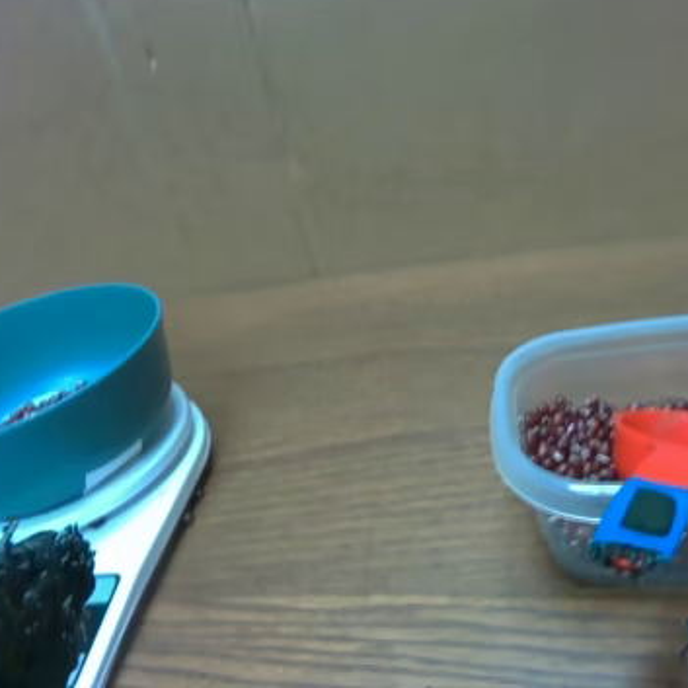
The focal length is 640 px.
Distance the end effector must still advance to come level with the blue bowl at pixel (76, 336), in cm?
31.3 cm
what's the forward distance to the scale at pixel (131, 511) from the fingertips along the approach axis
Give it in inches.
7.7 in
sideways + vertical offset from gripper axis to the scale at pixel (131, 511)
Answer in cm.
14.7 cm left, 15.7 cm down
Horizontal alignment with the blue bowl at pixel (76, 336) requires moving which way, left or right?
left
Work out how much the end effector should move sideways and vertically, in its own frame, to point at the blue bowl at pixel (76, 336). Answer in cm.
22.2 cm left, 10.7 cm down
